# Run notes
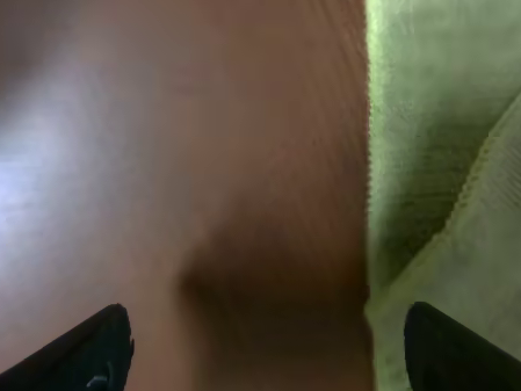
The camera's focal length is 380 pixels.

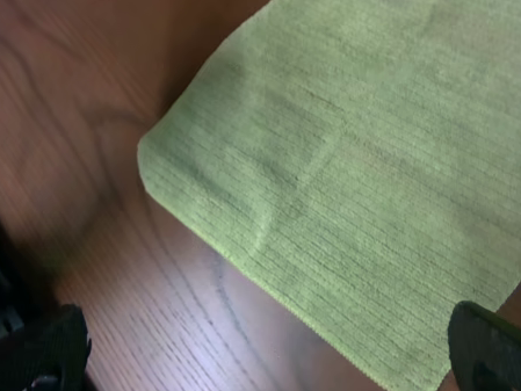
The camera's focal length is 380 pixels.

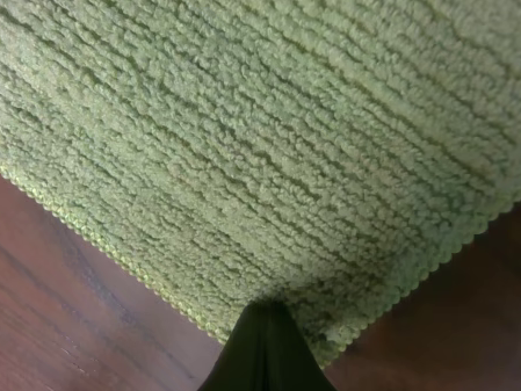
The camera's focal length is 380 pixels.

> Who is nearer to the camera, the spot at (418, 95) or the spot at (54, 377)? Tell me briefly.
the spot at (418, 95)
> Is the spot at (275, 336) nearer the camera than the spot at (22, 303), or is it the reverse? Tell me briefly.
The spot at (275, 336), by the look of it.
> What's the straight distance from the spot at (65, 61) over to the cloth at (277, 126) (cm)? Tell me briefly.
~5.1 centimeters
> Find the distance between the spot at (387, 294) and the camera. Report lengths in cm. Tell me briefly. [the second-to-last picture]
Roughly 26.6 centimeters from the viewpoint.
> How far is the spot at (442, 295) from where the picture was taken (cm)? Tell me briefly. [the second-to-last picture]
About 25.4 centimeters.
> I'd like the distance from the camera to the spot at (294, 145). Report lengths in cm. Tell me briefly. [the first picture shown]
About 11.5 centimeters from the camera.
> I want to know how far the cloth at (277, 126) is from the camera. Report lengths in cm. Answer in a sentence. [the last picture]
I'd say 7.6 centimeters.
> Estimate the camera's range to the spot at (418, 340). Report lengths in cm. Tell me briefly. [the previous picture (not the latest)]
25.1 centimeters from the camera.
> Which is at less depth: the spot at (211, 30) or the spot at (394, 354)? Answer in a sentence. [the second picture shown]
The nearer one is the spot at (394, 354).
